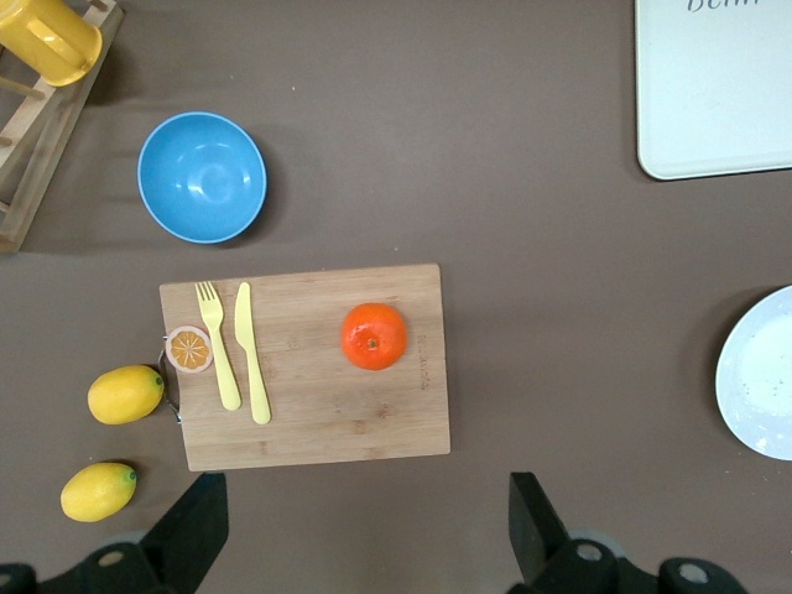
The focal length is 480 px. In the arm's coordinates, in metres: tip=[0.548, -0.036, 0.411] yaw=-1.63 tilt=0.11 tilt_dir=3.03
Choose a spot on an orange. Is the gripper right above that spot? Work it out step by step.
Orange: pixel (375, 328)
Spot straight below the gripper: (392, 287)
Gap right in the image ≈ -0.018 m
Gap up in the image ≈ -0.034 m
Image right, in the arm's axes = (cos(yaw), sin(yaw)) = (cos(-1.63), sin(-1.63)) = (-0.059, -0.998)
Image up, in the arm's axes = (-sin(yaw), cos(yaw)) = (0.998, -0.059)
Move = gap right × image right + gap up × image up = -0.018 × (-0.059, -0.998) + (-0.034) × (0.998, -0.059) = (-0.033, 0.020) m
Target = tip + move = (0.548, -0.036) + (-0.033, 0.020) = (0.515, -0.016) m
Length of the move = √((-0.033)² + 0.020²) = 0.039 m
Lined up (within 0.02 m)? 0.039 ≥ 0.02, so no
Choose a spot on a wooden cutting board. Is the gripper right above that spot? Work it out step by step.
Wooden cutting board: pixel (337, 411)
Spot straight below the gripper: (392, 287)
Gap right in the image ≈ -0.072 m
Gap up in the image ≈ -0.151 m
Image right, in the arm's axes = (cos(yaw), sin(yaw)) = (cos(-1.63), sin(-1.63)) = (-0.059, -0.998)
Image up, in the arm's axes = (-sin(yaw), cos(yaw)) = (0.998, -0.059)
Move = gap right × image right + gap up × image up = -0.072 × (-0.059, -0.998) + (-0.151) × (0.998, -0.059) = (-0.146, 0.081) m
Target = tip + move = (0.548, -0.036) + (-0.146, 0.081) = (0.402, 0.045) m
Length of the move = √((-0.146)² + 0.081²) = 0.167 m
Lined up (within 0.02 m)? 0.167 ≥ 0.02, so no
